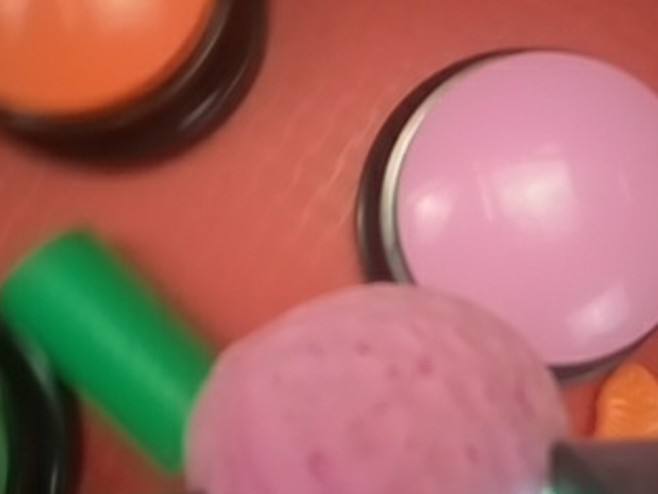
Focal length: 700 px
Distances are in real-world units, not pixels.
> how far between the point at (204, 352) and the point at (219, 66)
No need to be exact.
Approximately 3 in
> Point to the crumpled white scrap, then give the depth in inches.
Not in frame
> Determine whether the pink button at (545, 200) or the point at (307, 175) is closer to the camera.
The pink button at (545, 200)
